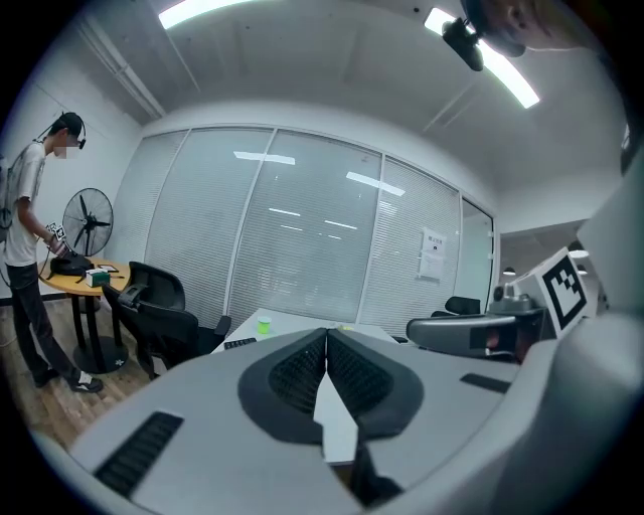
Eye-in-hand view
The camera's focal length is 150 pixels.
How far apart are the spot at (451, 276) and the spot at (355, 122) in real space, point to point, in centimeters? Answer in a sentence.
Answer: A straight line from the spot at (451, 276) to the spot at (355, 122) would be 190.3 cm long.
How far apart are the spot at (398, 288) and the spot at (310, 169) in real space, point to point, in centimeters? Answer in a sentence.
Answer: A straight line from the spot at (398, 288) to the spot at (310, 169) would be 127.8 cm long.
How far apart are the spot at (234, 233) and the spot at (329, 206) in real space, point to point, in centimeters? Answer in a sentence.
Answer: A straight line from the spot at (234, 233) to the spot at (329, 206) would be 78.6 cm long.
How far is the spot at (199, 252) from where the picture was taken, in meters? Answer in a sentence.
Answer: The estimated depth of the spot at (199, 252) from the camera is 1.052 m.
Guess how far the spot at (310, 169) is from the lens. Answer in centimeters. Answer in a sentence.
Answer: The distance between the lens and the spot at (310, 169) is 118.3 cm.
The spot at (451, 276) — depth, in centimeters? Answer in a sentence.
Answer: In this image, the depth of the spot at (451, 276) is roughly 130.7 cm.
